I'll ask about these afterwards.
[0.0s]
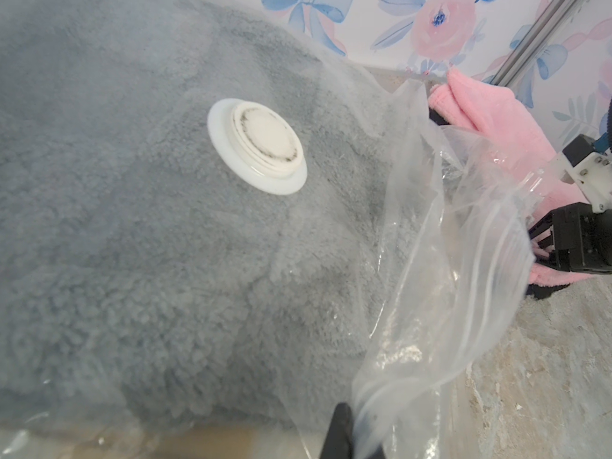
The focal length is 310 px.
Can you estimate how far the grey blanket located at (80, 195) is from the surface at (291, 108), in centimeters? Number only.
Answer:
12
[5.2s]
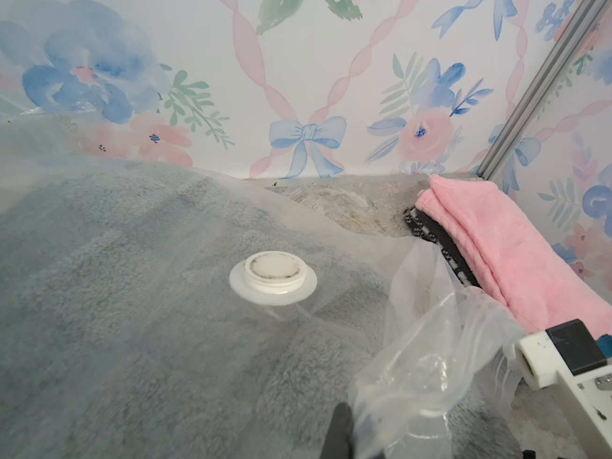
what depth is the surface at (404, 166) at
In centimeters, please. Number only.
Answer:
69
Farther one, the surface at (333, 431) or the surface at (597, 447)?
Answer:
surface at (597, 447)
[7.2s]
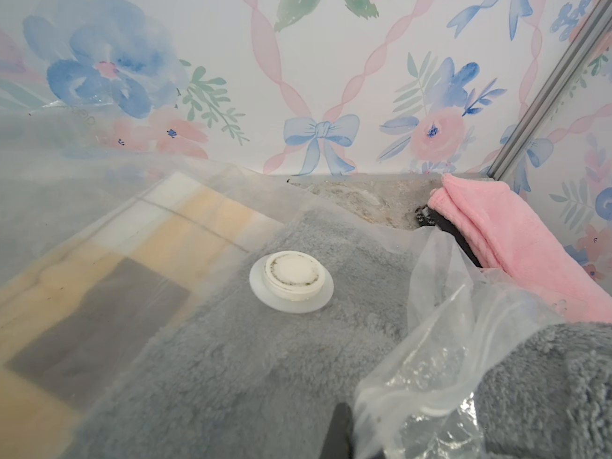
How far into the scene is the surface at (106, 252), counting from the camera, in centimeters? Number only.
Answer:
28
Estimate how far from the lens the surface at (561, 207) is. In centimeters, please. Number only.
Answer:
64
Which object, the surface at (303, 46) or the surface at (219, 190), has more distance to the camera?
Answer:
surface at (303, 46)
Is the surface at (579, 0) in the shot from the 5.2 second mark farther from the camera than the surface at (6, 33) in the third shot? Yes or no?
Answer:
yes
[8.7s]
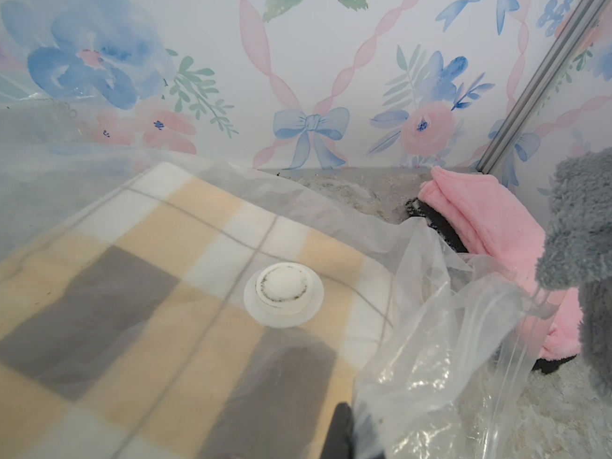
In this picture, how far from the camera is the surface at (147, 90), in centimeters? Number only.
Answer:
47
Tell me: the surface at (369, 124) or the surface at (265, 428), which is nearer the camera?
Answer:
surface at (265, 428)
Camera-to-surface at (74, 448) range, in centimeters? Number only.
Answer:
18
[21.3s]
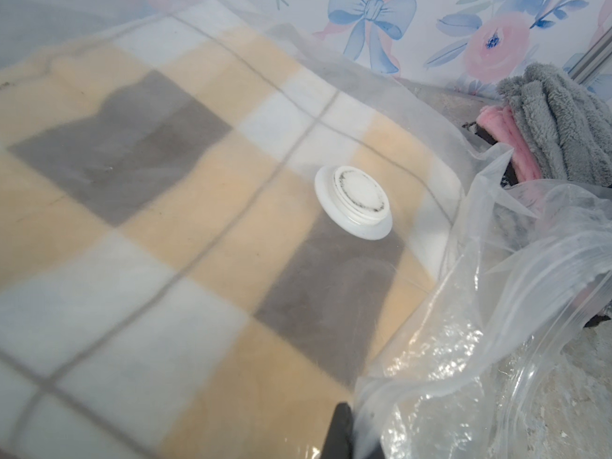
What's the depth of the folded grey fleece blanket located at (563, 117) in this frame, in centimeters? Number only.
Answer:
38
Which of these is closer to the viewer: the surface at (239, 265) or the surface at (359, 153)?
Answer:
surface at (239, 265)
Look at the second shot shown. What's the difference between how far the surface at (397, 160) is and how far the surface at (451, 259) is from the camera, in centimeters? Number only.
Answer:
16
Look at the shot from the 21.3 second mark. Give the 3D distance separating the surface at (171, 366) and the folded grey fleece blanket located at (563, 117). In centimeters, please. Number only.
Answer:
51
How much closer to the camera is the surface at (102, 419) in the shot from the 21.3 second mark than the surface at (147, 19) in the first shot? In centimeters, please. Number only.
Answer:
9
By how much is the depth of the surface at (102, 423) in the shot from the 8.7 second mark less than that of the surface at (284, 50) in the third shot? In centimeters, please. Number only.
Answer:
28
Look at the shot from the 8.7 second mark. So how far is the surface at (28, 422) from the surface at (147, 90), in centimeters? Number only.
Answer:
40
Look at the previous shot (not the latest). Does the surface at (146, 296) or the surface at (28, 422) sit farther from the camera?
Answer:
surface at (146, 296)
